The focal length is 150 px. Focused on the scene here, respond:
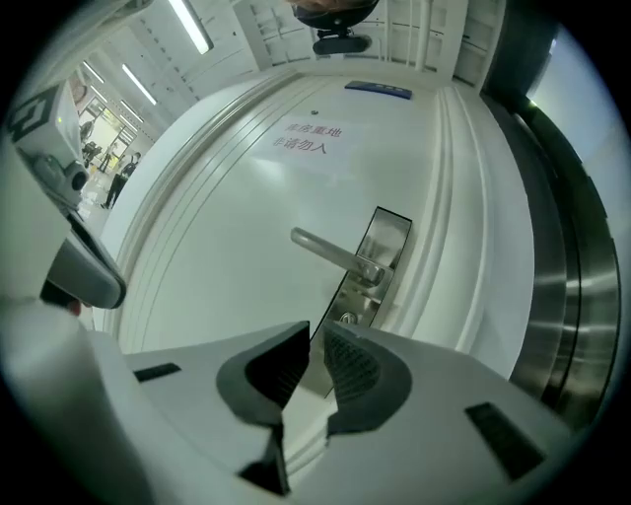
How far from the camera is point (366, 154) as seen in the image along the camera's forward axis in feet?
0.971

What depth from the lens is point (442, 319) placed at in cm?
15.6

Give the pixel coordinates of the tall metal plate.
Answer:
(380, 261)

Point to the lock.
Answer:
(348, 319)

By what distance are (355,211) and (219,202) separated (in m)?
0.332

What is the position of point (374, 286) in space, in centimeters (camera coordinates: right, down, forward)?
(8.8, 5.4, 21.7)

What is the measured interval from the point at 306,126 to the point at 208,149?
15.34 inches

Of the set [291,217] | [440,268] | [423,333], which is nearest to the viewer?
[423,333]

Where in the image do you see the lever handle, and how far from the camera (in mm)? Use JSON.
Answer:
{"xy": [330, 251], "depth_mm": 190}

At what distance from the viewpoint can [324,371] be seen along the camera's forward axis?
19.7 centimetres

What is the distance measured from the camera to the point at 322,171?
30.1 cm

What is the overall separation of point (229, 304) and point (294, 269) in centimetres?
15.1

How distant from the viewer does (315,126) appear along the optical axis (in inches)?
13.68

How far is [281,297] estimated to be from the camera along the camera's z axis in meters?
0.247

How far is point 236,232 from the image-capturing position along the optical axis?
299 millimetres

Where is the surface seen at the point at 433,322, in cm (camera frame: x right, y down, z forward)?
(15.7, 9.6, 16.0)

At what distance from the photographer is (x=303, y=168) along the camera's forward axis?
0.312m

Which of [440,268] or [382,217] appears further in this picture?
[382,217]

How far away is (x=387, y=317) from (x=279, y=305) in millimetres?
175

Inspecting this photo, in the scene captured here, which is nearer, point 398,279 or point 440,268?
point 440,268

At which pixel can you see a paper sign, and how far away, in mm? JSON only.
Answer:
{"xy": [314, 137], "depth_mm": 335}
